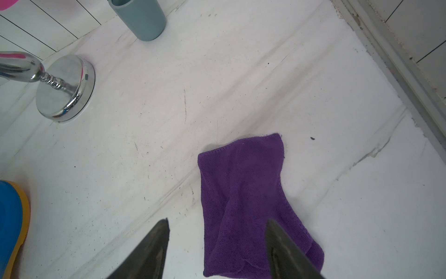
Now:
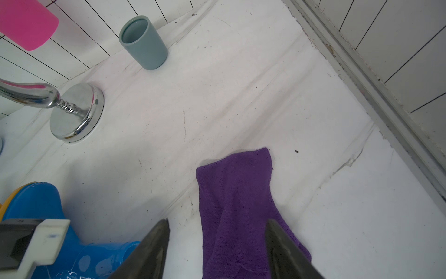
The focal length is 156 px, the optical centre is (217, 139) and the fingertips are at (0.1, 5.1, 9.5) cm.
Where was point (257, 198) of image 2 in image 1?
[266, 190]
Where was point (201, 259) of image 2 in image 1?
[202, 251]
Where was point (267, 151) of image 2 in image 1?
[279, 137]
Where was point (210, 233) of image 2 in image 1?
[212, 225]
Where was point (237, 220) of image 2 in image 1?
[243, 213]
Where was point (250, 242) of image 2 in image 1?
[258, 237]
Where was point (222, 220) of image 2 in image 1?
[226, 212]
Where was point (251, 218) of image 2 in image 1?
[259, 211]
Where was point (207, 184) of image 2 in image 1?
[210, 172]
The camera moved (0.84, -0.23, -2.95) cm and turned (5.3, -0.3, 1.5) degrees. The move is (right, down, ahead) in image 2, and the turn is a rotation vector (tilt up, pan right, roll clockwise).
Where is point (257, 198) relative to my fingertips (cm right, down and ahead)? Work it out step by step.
Same point in image 1: (266, 190)
Lens distortion: small
Without the rotation = (266, 190) rotated by (-5.3, 0.3, -1.5) degrees = (270, 205)
Parallax in x = 270 − 257 = 13 px
Pixels from centre = 270 − 217 = 53 px
Depth = (focal length × move right − pixels from centre × move ahead) ÷ parallax = (156 × 0.84 − 53 × (-2.95)) ÷ 13 = (131.04 − (-156.35)) ÷ 13 = 287.39 ÷ 13 = 22.1 cm
Right of the camera ≈ 5.7 cm
Down from the camera ≈ 7.9 cm
From the fingertips = (right, down, depth) − fingertips = (5.7, 7.9, 22.1) − (0.1, 5.1, 9.5) = (5.6, 2.8, 12.6) cm
Between the fingers? no
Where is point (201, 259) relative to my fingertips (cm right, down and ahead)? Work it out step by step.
Same point in image 1: (202, 251)
Lens distortion: small
Without the rotation = (202, 251) rotated by (-5.3, 0.3, -1.5) degrees = (205, 275)
Parallax in y = 275 − 259 = 16 px
Pixels from centre = 275 − 139 = 136 px
Depth = (focal length × move down − pixels from centre × move ahead) ÷ parallax = (156 × (-0.23) − 136 × (-2.95)) ÷ 16 = (-35.88 − (-401.2)) ÷ 16 = 365.32 ÷ 16 = 22.8 cm
Right of the camera ≈ -2.3 cm
Down from the camera ≈ 16.4 cm
From the fingertips = (right, down, depth) − fingertips = (-2.3, 16.4, 22.8) − (0.1, 5.1, 9.5) = (-2.4, 11.3, 13.3) cm
Between the fingers? no
